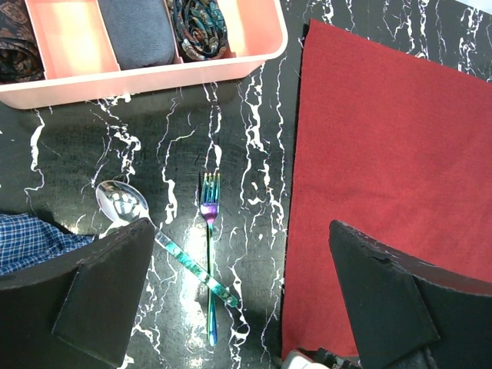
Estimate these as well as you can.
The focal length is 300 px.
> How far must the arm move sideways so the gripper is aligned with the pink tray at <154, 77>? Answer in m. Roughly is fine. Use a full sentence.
Compared with the fingertips, the pink tray at <154, 77> sits off to the side by 0.09 m to the left.
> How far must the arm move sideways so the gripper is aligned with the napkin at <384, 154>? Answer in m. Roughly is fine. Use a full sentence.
Compared with the fingertips, the napkin at <384, 154> sits off to the side by 0.22 m to the right.
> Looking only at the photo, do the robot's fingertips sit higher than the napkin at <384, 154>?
No.
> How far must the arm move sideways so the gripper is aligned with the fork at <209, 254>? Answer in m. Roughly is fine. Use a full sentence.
Compared with the fingertips, the fork at <209, 254> sits off to the side by 0.05 m to the left.
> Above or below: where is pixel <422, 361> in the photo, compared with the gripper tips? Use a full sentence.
In the photo, pixel <422, 361> is below the gripper tips.
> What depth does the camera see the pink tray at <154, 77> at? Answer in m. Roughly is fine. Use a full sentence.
The distance from the camera to the pink tray at <154, 77> is 0.30 m.
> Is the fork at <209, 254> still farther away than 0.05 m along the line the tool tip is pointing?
Yes
